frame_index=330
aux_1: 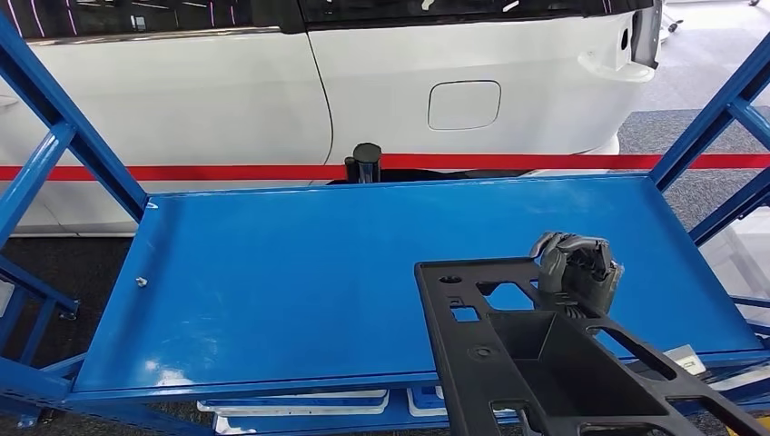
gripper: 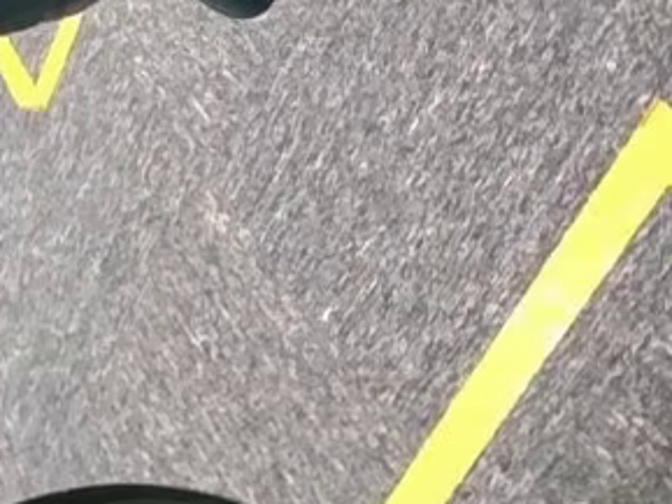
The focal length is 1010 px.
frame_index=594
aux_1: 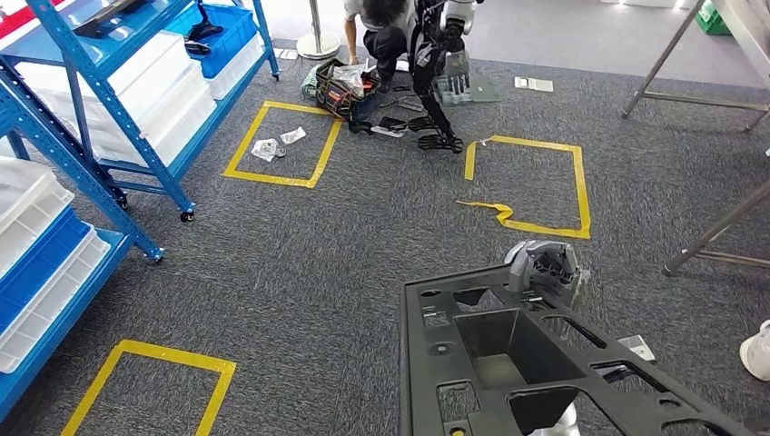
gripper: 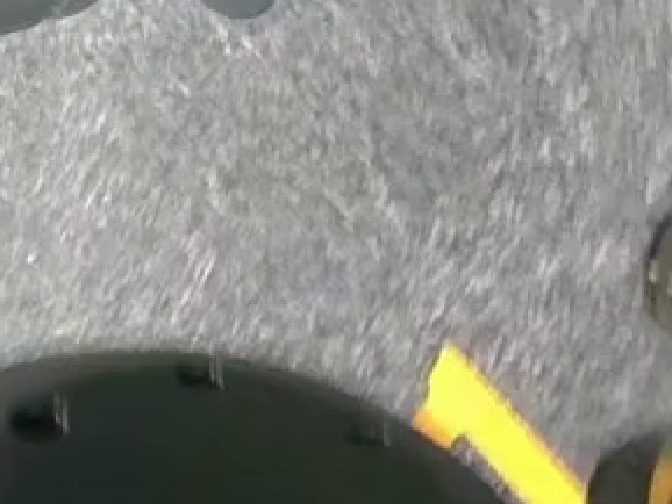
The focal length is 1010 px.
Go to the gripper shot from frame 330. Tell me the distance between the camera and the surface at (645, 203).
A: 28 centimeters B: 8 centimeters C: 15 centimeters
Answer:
A
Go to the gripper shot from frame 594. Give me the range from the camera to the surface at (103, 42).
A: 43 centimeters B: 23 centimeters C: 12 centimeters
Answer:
A
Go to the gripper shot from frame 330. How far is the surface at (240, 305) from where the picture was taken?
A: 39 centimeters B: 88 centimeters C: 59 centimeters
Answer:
A
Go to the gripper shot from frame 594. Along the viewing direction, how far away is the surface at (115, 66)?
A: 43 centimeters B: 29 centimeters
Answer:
A
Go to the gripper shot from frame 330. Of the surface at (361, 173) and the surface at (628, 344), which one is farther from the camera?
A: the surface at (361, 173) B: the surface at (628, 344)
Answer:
A
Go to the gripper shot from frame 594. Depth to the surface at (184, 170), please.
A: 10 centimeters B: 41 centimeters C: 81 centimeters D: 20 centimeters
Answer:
B
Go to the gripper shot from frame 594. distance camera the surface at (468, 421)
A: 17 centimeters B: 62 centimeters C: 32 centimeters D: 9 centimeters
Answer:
C
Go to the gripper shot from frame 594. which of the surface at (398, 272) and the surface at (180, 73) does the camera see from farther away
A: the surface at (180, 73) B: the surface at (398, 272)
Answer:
A
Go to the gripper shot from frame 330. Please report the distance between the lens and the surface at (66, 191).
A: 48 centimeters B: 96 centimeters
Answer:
A
